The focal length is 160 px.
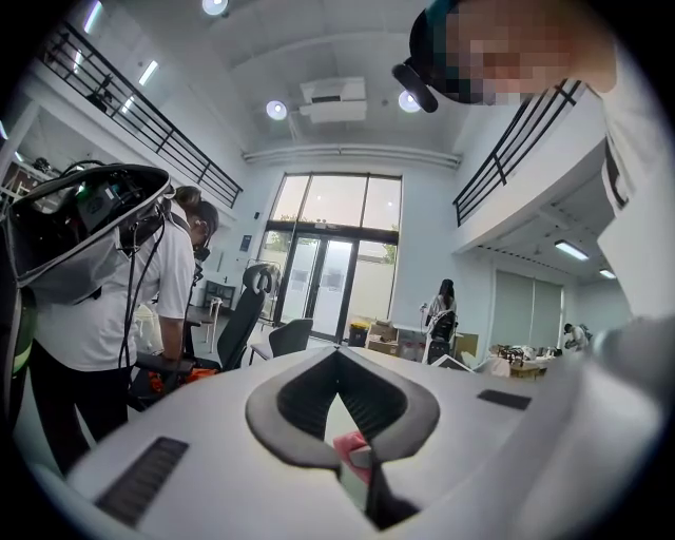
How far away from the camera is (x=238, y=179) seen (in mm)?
4244

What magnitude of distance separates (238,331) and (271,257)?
3.762 meters

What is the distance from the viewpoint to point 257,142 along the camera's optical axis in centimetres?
432.2

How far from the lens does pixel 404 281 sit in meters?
3.237

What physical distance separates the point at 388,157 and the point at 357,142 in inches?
39.17

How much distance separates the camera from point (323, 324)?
11.868 feet

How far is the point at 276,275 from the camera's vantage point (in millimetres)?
3637

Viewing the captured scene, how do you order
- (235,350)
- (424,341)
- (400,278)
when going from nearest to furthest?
1. (235,350)
2. (424,341)
3. (400,278)

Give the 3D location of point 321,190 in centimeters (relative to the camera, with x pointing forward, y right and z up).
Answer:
(434.0, -40.7, 233.6)

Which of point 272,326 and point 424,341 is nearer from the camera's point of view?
point 424,341

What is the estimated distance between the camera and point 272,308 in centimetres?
378.3

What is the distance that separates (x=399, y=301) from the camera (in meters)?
3.179

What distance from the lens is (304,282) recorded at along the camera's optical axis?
386.0 centimetres

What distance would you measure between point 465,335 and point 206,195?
6709 mm

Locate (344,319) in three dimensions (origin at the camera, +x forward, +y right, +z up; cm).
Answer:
(354.8, 20.7, -109.6)

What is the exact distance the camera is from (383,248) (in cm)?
372.4

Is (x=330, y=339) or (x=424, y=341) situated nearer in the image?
(x=424, y=341)

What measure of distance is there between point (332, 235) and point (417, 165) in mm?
3047

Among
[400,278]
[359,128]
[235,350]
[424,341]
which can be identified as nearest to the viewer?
[235,350]

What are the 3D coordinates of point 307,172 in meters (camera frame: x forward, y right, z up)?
(4.504, -0.866, 3.078)

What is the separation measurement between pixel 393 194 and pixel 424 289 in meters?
2.608

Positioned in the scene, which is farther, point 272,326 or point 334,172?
point 334,172

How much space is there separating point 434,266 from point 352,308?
2.037 meters
